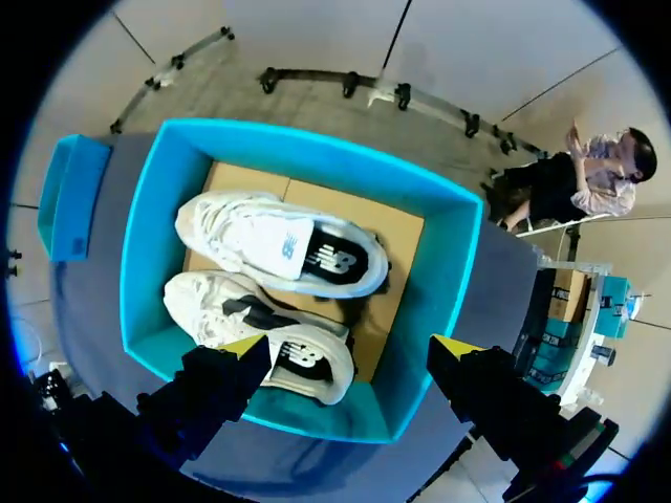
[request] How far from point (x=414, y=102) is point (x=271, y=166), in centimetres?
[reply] I'd say 132 cm.
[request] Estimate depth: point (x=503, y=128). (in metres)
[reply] It's 1.06 m away.
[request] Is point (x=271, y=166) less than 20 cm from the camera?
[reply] Nope.
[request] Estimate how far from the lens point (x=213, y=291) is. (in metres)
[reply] About 0.24 m from the camera.
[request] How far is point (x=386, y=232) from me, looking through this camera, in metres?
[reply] Point (x=386, y=232) sits about 0.32 m away.
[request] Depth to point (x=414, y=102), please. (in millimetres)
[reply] Point (x=414, y=102) sits about 1106 mm away.
